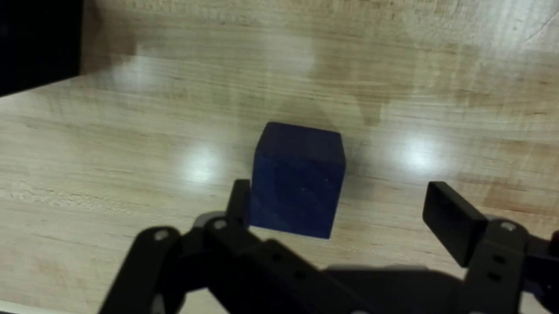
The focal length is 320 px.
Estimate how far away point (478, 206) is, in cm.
22.2
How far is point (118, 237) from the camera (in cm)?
27.7
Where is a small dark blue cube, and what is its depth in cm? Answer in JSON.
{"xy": [298, 192], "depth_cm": 17.5}
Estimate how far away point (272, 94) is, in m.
0.21
